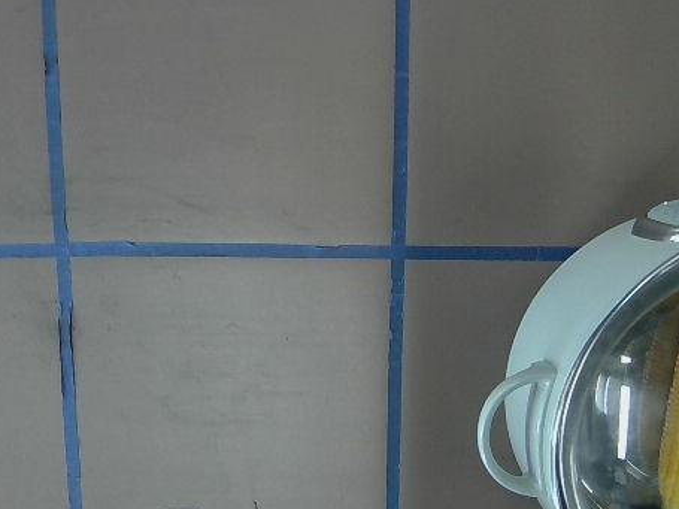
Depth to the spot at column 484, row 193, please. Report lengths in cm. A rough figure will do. about 48 cm
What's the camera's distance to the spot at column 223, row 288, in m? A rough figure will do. about 0.50 m
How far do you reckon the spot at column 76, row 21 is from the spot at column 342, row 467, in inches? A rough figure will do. about 14 in
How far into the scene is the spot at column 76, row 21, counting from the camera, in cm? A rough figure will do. about 48 cm
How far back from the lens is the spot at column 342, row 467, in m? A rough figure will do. about 0.51 m
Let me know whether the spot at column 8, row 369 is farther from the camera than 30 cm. yes
